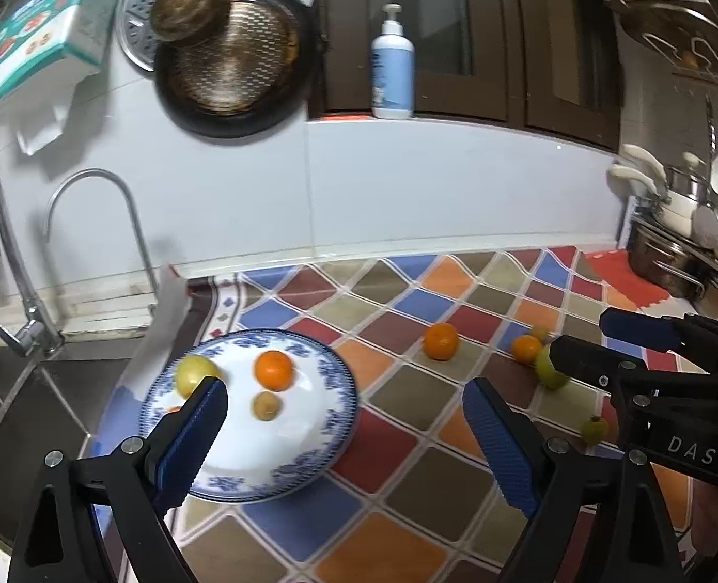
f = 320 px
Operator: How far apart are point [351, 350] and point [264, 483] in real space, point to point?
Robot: They're about 18.6cm apart.
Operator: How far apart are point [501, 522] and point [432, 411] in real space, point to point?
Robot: They're about 12.6cm apart.
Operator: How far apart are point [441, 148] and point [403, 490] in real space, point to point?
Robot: They're about 43.7cm apart.
